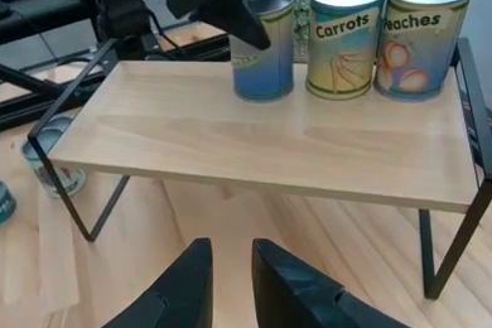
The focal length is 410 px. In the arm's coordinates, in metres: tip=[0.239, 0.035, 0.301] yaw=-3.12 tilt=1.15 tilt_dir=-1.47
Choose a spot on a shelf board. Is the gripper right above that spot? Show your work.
Shelf board: pixel (276, 143)
Spot straight below the gripper: below the picture
Gap right in the picture ≈ 0.036 m
Gap up in the picture ≈ 0.240 m
Picture right, in the arm's axes = (cos(yaw), sin(yaw)) = (cos(-3.12), sin(-3.12)) = (-1.000, -0.022)
Picture up, in the arm's axes = (-sin(yaw), cos(yaw)) = (0.022, -1.000)
Move = gap right × picture right + gap up × picture up = 0.036 × (-1.000, -0.022) + 0.240 × (0.022, -1.000) = (-0.031, -0.241) m
Target = tip + move = (0.239, 0.035) + (-0.031, -0.241) = (0.208, -0.206) m
Length of the move = √((-0.031)² + (-0.241)²) = 0.243 m
Lined up (within 0.02 m)? 0.243 ≥ 0.02, so no
